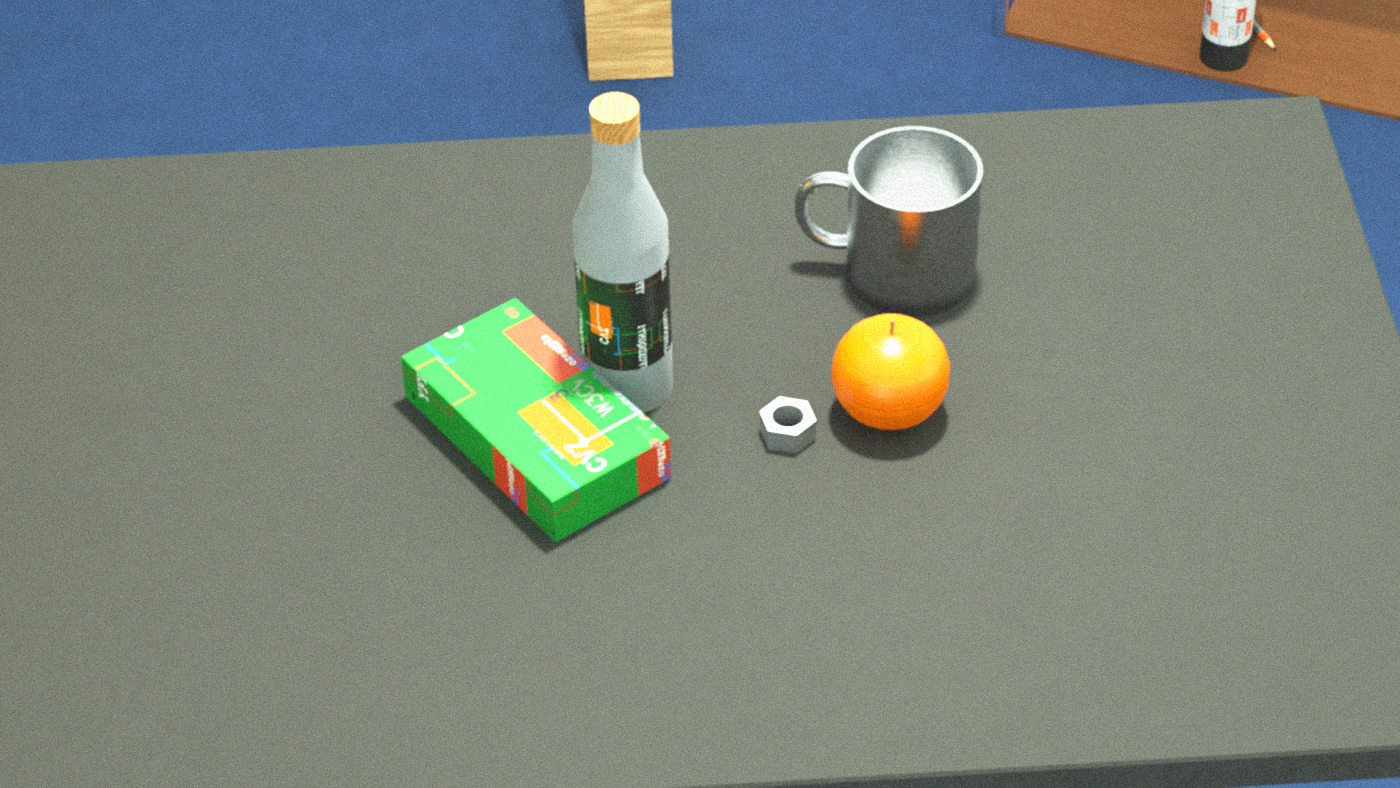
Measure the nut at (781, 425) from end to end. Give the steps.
Real size ≈ 3.5 cm
Opposite edges: (760, 425), (815, 425)
Size in pixels = 815 − 760 = 55 px
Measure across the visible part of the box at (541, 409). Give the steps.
Real size ≈ 9.8 cm
Opposite edges: (483, 470), (587, 364)
Size in pixels = √((587 − 483)² + (470 − 364)²) = 148 px
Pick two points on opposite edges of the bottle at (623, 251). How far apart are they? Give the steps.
Real size ≈ 5.9 cm
Opposite edges: (574, 254), (668, 250)
Size in pixels = √((668 − 574)² + (254 − 250)²) = 94 px
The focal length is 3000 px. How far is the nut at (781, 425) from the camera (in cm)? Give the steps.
Depth = focal length × real size / size in pixels = 3000 × 3.5 / 55 = 190.9 cm
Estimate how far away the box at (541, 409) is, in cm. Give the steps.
Depth = focal length × real size / size in pixels = 3000 × 9.8 / 148 = 198.6 cm
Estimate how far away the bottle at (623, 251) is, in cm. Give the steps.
Depth = focal length × real size / size in pixels = 3000 × 5.9 / 94 = 188.3 cm
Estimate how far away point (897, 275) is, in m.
2.00
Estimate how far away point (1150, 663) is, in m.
1.79
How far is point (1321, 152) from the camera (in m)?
2.13
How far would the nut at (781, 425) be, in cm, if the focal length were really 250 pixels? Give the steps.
Depth = focal length × real size / size in pixels = 250 × 3.5 / 55 = 15.9 cm
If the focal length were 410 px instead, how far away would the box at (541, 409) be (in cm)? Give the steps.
Depth = focal length × real size / size in pixels = 410 × 9.8 / 148 = 27.1 cm
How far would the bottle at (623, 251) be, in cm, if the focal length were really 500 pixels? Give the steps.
Depth = focal length × real size / size in pixels = 500 × 5.9 / 94 = 31.4 cm
